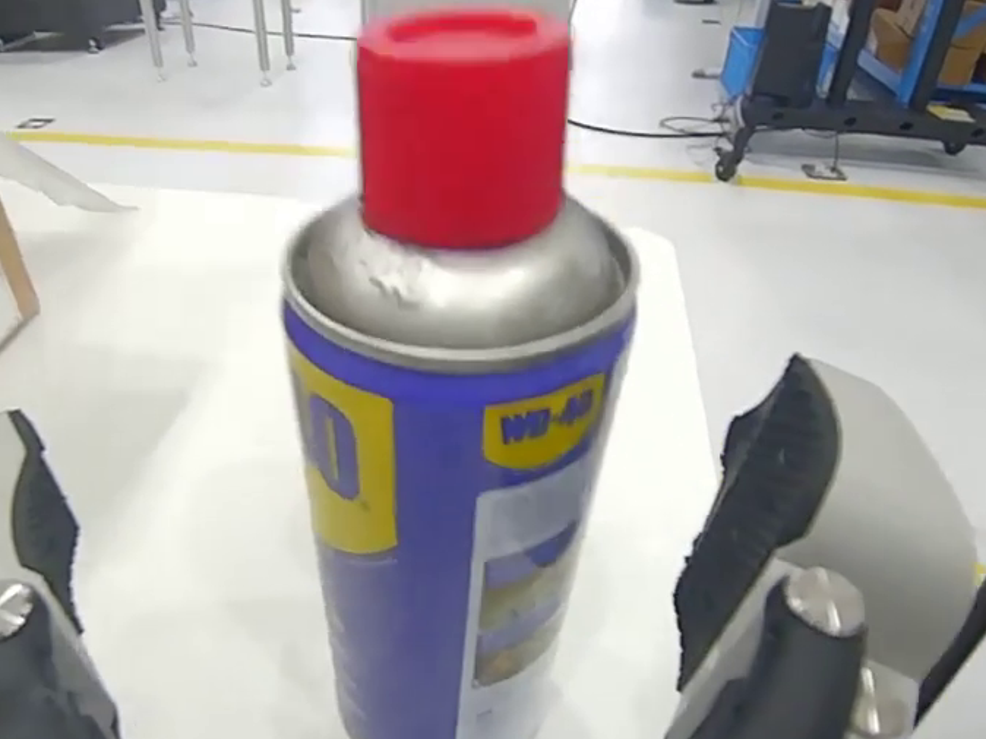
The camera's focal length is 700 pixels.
Query: Determine whether the red cap at (463, 138) is narrower than 0.01 metres.
A) Yes B) No
Result: B)
